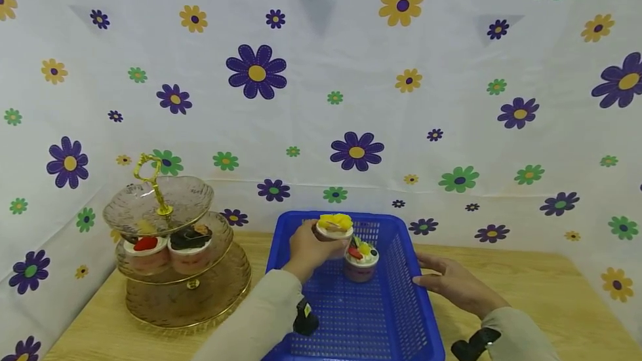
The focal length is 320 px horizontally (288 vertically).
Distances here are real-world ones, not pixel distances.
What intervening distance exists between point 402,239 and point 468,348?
0.234 m

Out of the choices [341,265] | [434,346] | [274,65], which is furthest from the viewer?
[341,265]

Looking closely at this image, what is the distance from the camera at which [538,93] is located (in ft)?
1.740

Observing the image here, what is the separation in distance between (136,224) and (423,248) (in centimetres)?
60.7

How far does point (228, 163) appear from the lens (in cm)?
64.6

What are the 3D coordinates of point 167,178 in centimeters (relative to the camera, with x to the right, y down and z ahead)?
(-26.2, -0.3, 54.0)

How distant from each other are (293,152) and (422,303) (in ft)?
1.196

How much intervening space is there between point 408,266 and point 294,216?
0.256 m

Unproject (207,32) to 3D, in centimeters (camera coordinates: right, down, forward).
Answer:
(-17.1, -24.9, 48.9)

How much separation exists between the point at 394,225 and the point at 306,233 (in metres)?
0.233

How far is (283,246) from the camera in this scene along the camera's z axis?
61.0cm

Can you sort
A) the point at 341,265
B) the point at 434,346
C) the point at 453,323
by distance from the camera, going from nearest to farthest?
the point at 434,346, the point at 453,323, the point at 341,265

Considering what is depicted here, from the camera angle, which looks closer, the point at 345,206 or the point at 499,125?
the point at 499,125

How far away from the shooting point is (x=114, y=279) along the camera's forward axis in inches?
24.95

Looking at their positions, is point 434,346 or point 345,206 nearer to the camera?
point 434,346

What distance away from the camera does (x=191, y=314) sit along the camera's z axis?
1.911 ft

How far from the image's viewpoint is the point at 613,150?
0.590 metres

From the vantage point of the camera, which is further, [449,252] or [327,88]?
[449,252]

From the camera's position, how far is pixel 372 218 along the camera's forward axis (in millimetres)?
702

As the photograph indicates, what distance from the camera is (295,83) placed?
20.89 inches

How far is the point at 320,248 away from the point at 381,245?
0.231 m

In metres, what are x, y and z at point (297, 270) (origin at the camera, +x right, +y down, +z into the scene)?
(-0.033, 0.144, 0.458)

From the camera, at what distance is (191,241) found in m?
0.506
